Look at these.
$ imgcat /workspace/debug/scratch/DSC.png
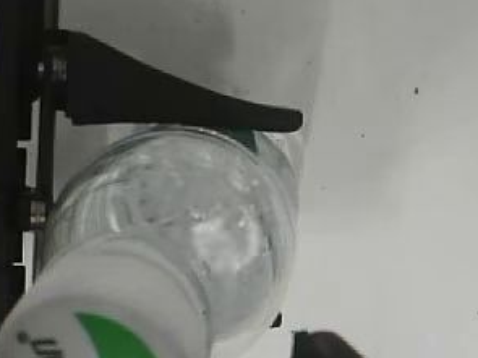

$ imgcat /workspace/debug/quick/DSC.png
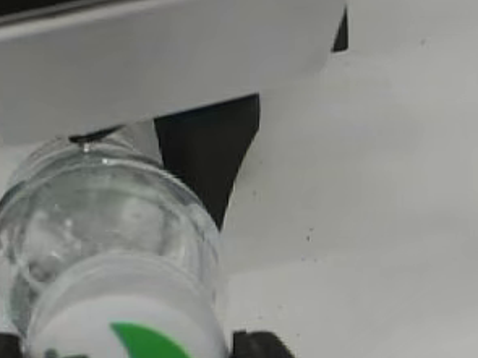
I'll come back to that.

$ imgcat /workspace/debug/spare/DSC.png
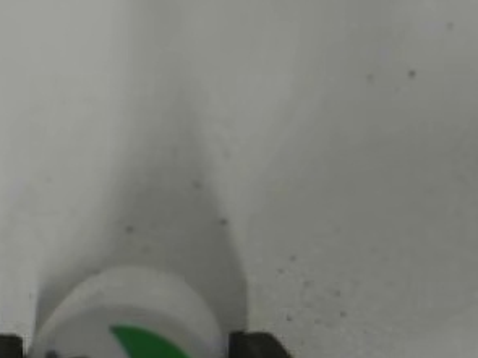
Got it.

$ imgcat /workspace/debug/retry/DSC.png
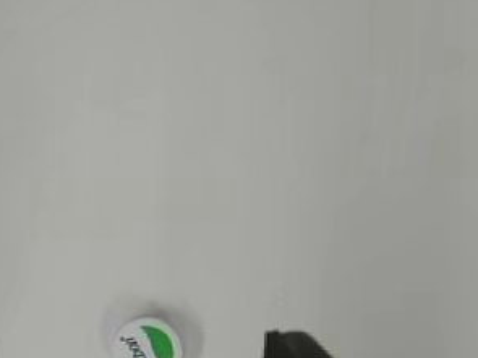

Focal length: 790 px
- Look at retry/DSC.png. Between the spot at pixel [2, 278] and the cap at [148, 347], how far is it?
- 7.3 centimetres
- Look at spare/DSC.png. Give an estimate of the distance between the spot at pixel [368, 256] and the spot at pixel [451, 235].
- 1.2 centimetres
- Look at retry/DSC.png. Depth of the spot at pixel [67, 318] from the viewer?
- 34.1 centimetres
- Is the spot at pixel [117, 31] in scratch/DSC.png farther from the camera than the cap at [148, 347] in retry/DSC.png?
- nope
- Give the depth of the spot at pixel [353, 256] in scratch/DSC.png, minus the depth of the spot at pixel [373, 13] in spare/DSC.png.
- 18.2 centimetres
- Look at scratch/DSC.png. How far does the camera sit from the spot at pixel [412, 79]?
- 28.0 centimetres
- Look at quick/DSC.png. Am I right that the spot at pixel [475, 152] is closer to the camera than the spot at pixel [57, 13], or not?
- nope
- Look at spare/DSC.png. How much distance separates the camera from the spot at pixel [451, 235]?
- 11.9 centimetres
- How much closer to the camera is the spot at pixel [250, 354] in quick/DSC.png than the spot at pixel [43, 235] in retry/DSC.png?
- 24.0 centimetres
